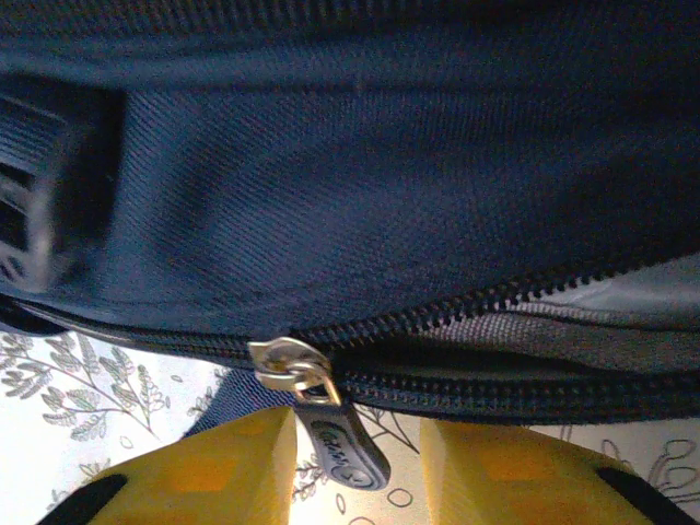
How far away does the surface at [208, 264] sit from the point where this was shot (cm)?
7.1 centimeters or so.
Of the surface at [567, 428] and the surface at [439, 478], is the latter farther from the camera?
no
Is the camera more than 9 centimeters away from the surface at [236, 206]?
no
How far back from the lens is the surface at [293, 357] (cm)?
Estimated at 7.3 centimeters.
